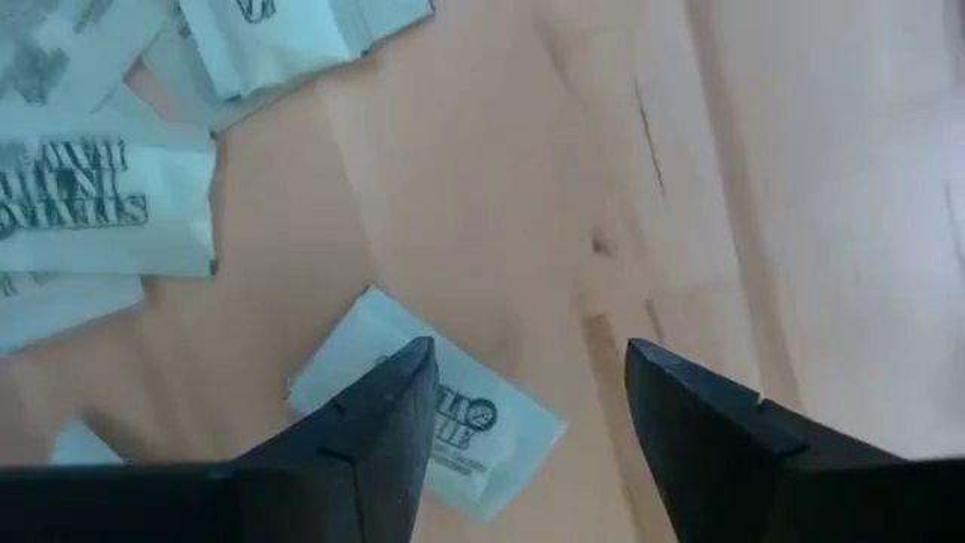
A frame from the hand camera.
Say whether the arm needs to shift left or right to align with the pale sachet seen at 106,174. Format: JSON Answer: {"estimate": "left"}
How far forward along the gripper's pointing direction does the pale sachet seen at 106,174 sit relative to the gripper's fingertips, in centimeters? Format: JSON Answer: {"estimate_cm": 0.9}
